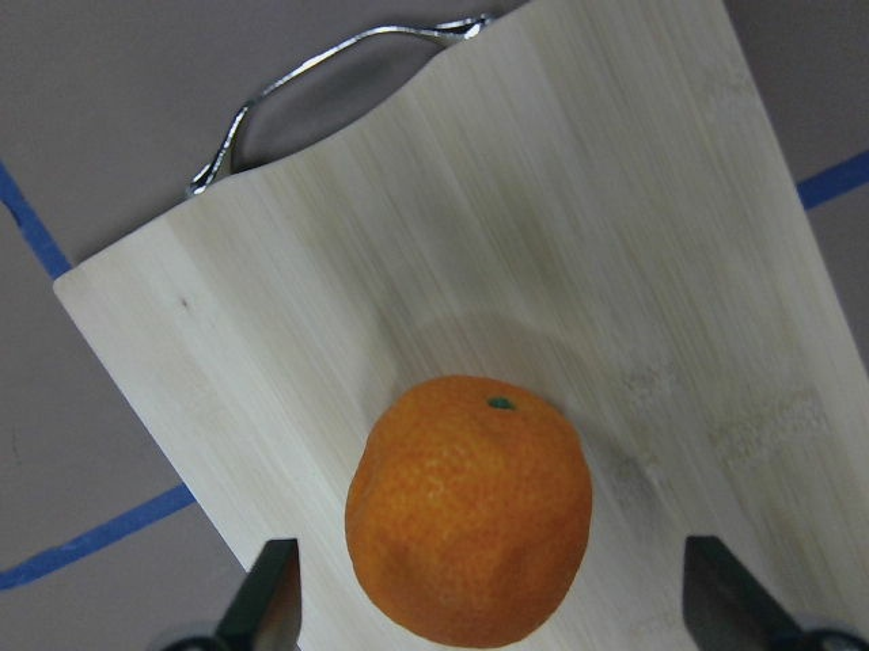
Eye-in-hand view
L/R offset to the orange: 0.005 metres to the left
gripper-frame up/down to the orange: 0.018 metres up
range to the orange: 0.142 metres
